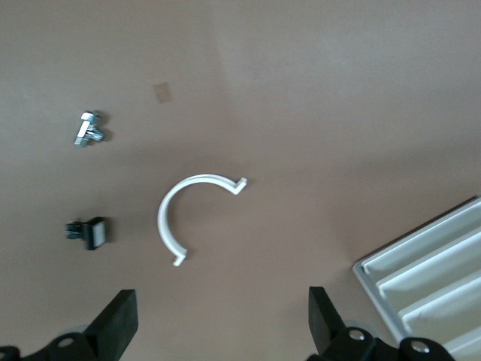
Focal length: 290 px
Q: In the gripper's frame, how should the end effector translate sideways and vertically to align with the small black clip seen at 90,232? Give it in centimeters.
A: 24.5 left; 4.8 down
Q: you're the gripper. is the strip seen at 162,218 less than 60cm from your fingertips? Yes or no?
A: Yes.
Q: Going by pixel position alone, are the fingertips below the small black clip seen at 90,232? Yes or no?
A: Yes.
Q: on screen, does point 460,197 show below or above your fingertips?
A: Above.
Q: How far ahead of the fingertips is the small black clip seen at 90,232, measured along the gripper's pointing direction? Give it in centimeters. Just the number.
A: 31.7
